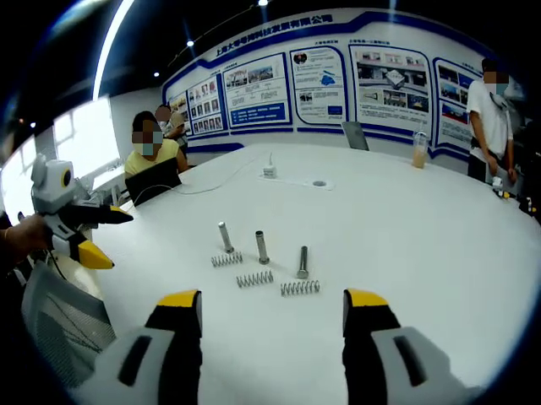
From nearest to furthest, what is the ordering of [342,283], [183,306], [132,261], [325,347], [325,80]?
[183,306]
[325,347]
[342,283]
[132,261]
[325,80]

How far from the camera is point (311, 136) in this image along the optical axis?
2.174 meters

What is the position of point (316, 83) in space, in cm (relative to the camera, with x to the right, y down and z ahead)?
(52.8, -152.8, 173.7)

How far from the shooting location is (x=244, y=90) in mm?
2281

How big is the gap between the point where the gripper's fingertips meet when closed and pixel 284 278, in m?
0.126

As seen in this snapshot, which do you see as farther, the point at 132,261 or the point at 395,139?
the point at 395,139

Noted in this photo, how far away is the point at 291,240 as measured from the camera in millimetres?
318

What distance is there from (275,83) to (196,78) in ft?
6.111

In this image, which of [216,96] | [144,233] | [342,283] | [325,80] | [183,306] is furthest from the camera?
[216,96]

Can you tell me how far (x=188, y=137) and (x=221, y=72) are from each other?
1.826 m

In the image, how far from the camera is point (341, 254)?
27.1cm

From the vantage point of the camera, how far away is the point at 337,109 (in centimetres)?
178.8

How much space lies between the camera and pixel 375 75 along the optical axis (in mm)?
1301

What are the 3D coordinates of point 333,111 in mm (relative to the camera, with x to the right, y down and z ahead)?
(726, -1174, 1834)

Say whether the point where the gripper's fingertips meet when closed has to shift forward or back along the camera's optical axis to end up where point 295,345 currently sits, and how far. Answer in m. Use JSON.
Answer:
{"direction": "forward", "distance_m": 0.029}

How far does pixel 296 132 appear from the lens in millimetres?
2266

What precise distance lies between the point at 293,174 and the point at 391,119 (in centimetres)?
176.7

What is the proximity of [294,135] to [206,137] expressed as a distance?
196.8cm

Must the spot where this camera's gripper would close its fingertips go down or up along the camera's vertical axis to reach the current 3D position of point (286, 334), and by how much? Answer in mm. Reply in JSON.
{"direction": "down", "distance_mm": 84}

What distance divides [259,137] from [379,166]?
90.38 inches

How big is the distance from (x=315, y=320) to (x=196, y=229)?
308 mm

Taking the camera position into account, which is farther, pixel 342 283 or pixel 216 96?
pixel 216 96

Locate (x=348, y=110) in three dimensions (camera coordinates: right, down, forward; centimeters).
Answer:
(88.5, -115.1, 172.8)

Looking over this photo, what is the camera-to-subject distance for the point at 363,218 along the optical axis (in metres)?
0.350

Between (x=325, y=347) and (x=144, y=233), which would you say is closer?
(x=325, y=347)

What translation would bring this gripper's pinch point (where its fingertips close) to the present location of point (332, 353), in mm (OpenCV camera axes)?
(61, 97, 12)

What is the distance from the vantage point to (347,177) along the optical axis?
554mm
